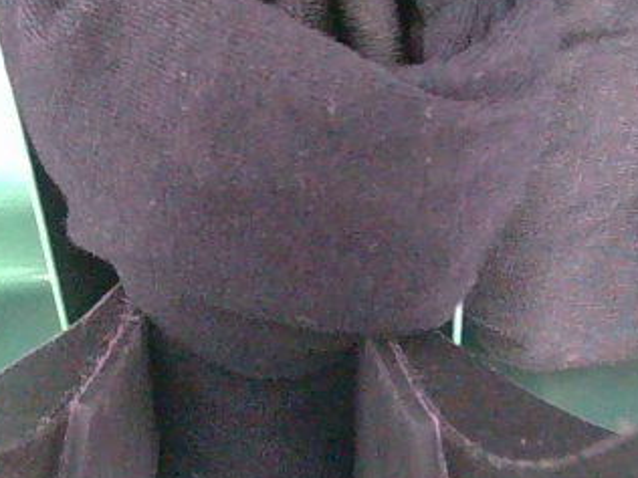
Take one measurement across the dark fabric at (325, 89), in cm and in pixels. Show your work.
Real size ≈ 6.2 cm
Edges: (60, 189), (550, 5)
Apparent size = √((550 − 60)² + (189 − 5)²) = 523 px
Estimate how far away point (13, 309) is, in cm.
20.3
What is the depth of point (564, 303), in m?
0.148
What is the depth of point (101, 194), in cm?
9.6
